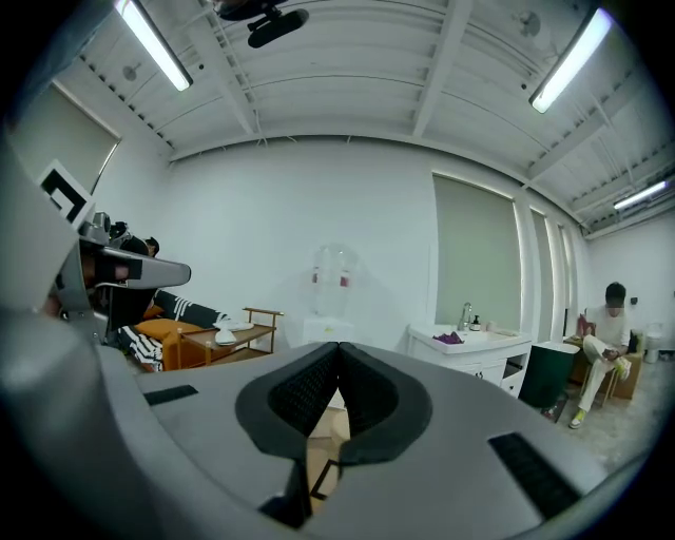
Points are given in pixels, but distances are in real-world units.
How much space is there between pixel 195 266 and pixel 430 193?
2.730m

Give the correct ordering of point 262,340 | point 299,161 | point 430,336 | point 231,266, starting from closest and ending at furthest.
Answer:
point 430,336 → point 262,340 → point 231,266 → point 299,161

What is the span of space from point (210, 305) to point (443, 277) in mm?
2372

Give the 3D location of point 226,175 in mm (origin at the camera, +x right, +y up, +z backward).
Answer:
(-1448, 1144, -1681)

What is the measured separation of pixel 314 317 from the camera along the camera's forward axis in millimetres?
930

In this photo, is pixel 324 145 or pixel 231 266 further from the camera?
pixel 324 145

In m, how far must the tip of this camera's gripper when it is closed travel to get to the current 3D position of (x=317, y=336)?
0.844

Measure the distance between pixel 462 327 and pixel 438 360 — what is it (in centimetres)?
71.0

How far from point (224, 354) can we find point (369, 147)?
8.102 feet

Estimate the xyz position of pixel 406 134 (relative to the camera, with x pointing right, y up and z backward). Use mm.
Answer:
(760, 1437, -1418)

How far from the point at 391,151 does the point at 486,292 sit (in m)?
1.923

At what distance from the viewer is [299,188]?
5.111 ft

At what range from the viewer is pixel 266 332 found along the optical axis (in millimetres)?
1052

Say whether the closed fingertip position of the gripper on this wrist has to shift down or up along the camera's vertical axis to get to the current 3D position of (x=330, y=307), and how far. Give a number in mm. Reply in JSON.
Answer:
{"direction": "down", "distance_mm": 220}

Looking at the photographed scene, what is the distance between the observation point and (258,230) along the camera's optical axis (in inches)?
58.98

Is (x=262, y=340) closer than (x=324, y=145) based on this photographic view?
Yes

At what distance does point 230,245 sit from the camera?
1494 mm

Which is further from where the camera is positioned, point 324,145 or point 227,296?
point 324,145

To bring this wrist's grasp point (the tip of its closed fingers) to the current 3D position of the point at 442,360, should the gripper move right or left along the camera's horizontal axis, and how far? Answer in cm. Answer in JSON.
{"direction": "right", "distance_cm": 61.0}

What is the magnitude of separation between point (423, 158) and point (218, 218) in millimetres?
2498

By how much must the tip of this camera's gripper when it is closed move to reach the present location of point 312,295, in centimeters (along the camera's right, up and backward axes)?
(-15.8, -15.4, -91.7)

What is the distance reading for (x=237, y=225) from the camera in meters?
1.529

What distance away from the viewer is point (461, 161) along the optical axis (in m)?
1.592

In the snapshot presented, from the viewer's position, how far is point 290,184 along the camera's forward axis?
1577 mm

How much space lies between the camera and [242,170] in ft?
5.492

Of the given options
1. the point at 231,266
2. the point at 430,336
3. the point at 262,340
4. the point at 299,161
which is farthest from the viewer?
the point at 299,161

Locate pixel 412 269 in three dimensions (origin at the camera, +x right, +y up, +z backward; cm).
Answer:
(66.4, -5.0, -135.0)
